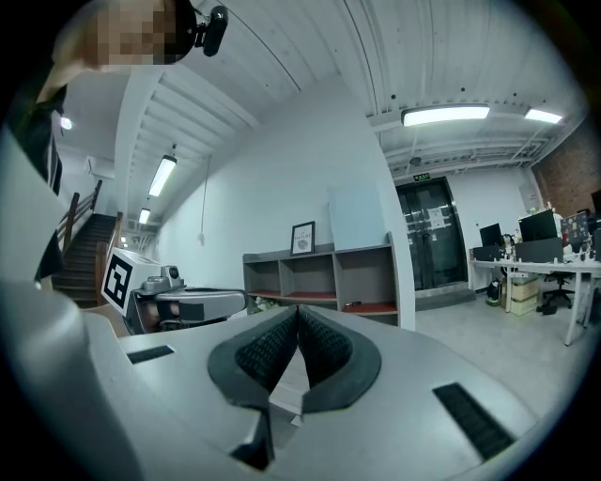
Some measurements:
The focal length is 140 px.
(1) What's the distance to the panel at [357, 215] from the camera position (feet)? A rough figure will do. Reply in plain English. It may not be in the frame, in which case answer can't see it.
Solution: The panel at [357, 215] sits about 2 feet away.
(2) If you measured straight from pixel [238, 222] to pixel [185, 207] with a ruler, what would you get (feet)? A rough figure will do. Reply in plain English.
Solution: I'd say 6 feet.
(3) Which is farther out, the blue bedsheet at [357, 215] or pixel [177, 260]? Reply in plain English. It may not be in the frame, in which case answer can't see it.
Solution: can't see it
